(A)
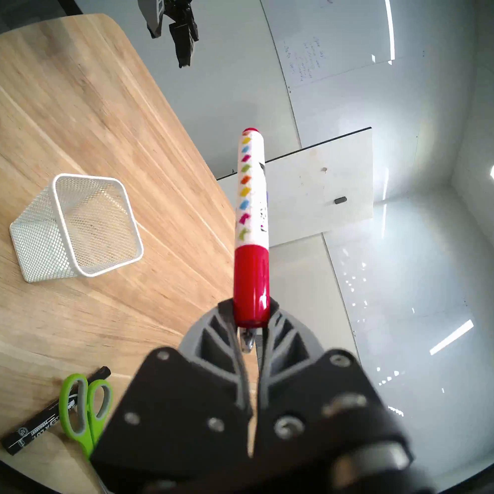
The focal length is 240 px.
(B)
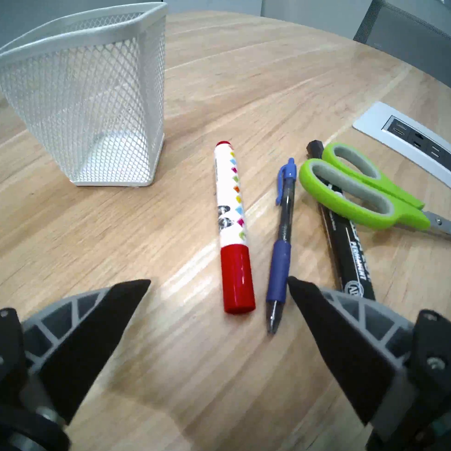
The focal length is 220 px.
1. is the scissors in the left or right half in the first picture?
left
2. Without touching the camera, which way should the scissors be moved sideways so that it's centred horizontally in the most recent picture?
left
